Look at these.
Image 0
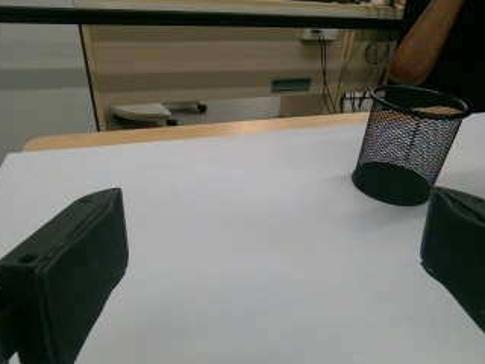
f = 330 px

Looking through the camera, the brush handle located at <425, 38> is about 0.25 m away.
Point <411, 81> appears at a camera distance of 0.26 m.
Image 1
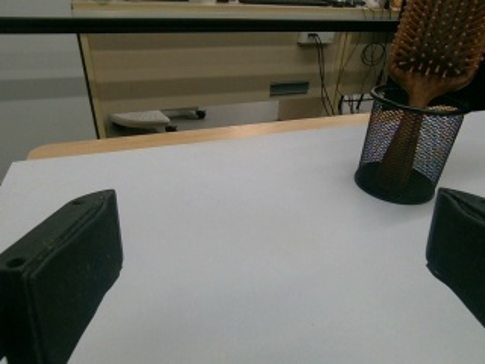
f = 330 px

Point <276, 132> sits 0.53 m from the camera.
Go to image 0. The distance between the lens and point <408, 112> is 0.29 m.
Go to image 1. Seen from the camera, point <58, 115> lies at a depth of 1.27 m.
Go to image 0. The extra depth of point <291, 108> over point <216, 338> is 1.86 m.
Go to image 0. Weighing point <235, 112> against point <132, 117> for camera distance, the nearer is point <132, 117>.
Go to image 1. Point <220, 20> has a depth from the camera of 1.06 m.
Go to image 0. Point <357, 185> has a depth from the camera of 0.36 m.
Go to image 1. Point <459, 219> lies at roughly 0.08 m from the camera.
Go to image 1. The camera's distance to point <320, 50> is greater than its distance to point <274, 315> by 1.35 m.
